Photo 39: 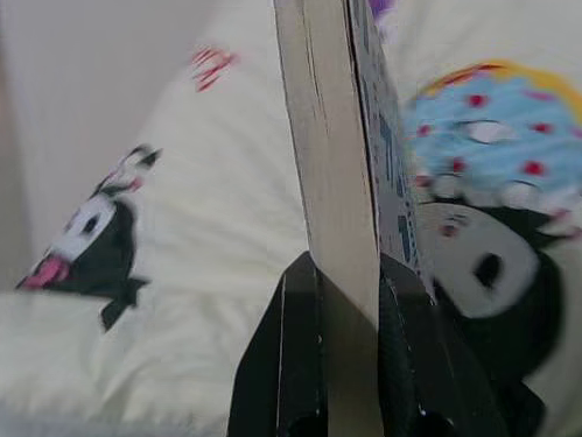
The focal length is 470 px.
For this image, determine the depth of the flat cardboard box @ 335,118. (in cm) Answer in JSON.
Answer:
{"estimate_cm": 10.0}
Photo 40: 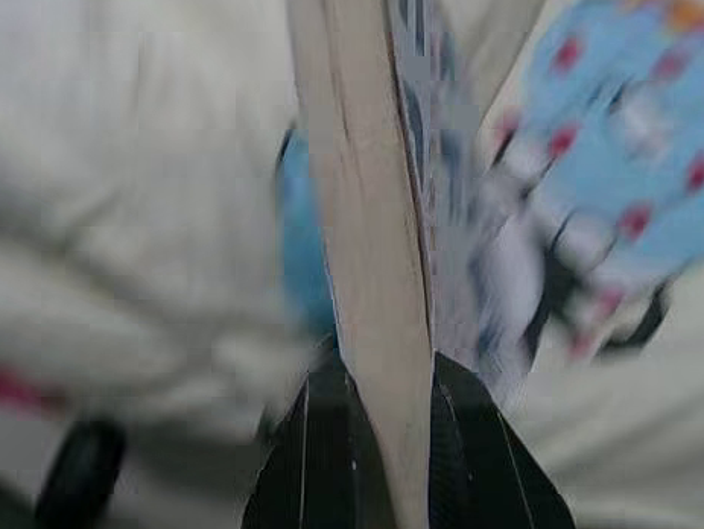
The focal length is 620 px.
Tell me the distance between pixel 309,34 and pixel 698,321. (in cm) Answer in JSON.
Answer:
{"estimate_cm": 24.9}
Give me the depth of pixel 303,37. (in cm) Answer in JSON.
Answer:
{"estimate_cm": 9.9}
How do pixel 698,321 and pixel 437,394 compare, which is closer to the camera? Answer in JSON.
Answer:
{"estimate": "pixel 437,394"}
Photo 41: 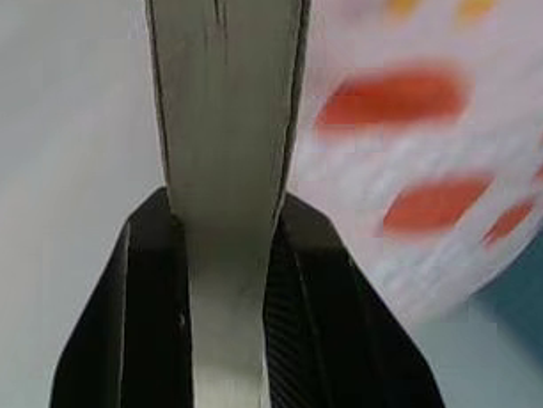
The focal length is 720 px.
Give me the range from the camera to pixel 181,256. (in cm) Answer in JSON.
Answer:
{"estimate_cm": 8.3}
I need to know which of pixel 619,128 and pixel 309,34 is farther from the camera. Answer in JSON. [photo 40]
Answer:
{"estimate": "pixel 619,128"}
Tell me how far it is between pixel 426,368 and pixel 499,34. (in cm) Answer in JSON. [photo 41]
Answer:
{"estimate_cm": 24.8}
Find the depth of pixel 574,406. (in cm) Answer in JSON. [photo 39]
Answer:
{"estimate_cm": 29.1}
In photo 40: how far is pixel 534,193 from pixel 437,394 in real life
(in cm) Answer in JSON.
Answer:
{"estimate_cm": 21.7}
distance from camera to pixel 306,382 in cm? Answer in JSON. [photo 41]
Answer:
{"estimate_cm": 8.0}
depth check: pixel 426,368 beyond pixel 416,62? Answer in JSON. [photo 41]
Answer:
{"estimate": false}
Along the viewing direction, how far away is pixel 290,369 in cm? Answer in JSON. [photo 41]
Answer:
{"estimate_cm": 8.5}
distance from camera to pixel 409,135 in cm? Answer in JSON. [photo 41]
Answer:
{"estimate_cm": 33.4}
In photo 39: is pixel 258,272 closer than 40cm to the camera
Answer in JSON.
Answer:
{"estimate": true}
